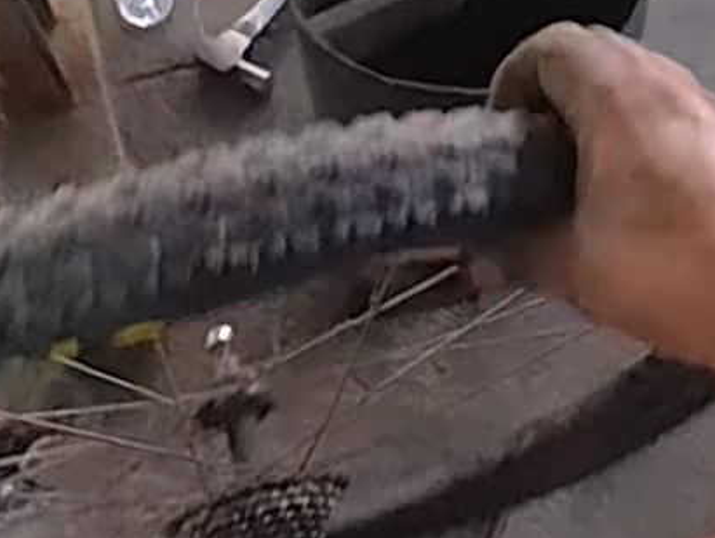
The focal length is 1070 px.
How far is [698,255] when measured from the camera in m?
0.330

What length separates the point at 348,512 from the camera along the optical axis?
35.67 inches

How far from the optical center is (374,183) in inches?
13.60

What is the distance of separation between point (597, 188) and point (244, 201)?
11.4 centimetres

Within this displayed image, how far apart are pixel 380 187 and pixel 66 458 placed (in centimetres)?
74.4

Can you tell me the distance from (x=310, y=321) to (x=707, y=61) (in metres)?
0.508

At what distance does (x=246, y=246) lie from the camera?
336 mm

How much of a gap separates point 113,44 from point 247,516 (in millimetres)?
744

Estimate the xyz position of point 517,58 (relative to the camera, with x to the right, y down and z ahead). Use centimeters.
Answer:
(5.9, -7.7, 38.9)

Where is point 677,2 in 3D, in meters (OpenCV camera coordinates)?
(0.349, -0.290, 1.146)

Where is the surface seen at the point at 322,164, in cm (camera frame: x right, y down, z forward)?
(-1.1, -3.4, 34.5)

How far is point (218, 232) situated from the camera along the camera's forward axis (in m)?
0.336

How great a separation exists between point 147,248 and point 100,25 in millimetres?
930

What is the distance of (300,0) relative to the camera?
921 mm

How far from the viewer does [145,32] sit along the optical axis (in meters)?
1.221

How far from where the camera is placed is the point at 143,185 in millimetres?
338

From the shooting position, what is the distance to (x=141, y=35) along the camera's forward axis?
122.0 cm
